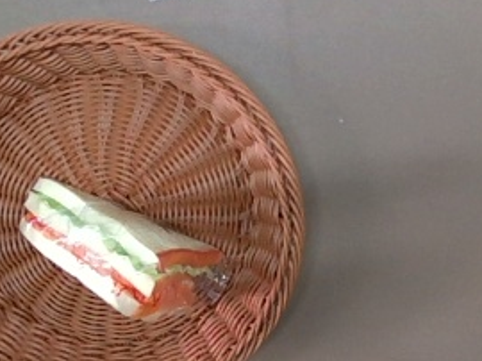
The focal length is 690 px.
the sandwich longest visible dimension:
16 centimeters
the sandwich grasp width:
6 centimeters
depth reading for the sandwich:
46 centimeters
